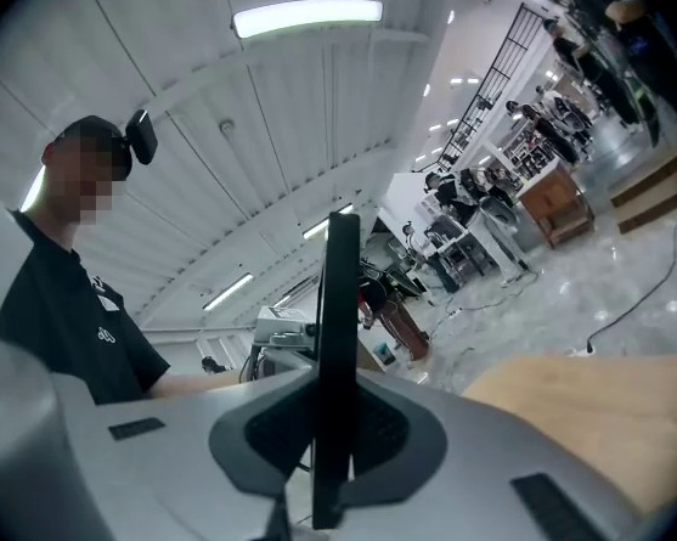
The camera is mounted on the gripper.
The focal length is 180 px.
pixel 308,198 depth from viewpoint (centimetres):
297.4
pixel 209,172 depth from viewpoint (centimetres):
150.9
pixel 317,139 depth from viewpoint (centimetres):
206.3
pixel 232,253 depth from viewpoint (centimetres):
280.3
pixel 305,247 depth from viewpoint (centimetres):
438.3
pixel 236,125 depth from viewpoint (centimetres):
132.0
